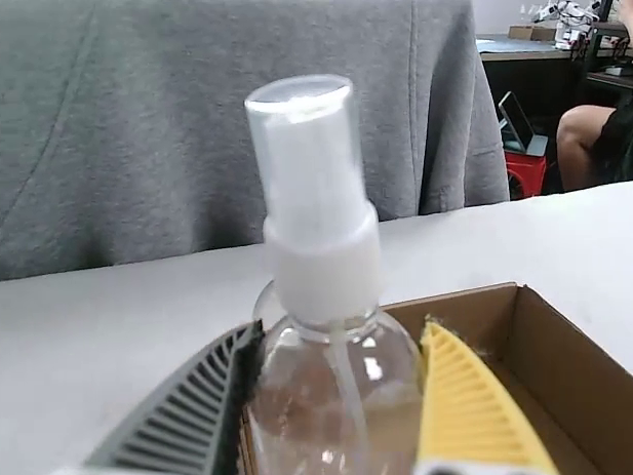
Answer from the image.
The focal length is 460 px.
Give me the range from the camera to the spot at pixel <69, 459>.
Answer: Roughly 210mm from the viewpoint.
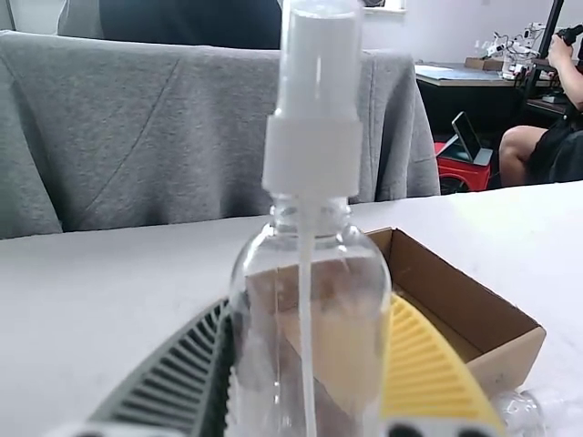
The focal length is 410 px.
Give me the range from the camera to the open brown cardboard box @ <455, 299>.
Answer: Roughly 321mm from the viewpoint.
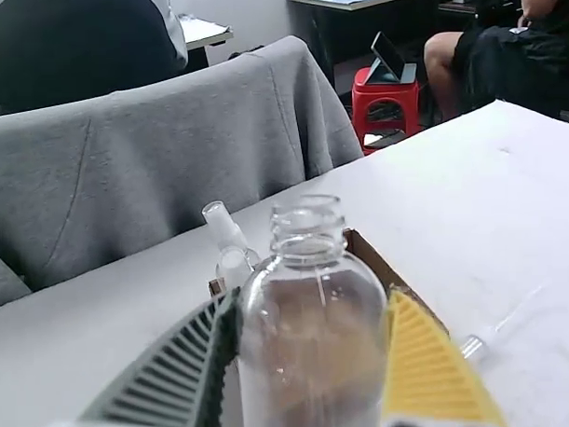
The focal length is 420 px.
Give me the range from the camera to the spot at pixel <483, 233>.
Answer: Roughly 466mm from the viewpoint.
